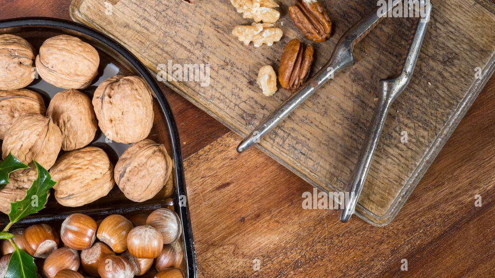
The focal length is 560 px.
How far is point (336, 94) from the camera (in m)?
0.401
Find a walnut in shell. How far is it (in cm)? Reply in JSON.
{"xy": [124, 109], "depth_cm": 34.5}
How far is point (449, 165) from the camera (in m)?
0.416
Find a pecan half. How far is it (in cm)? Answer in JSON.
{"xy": [294, 65], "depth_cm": 39.2}
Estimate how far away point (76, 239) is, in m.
0.346
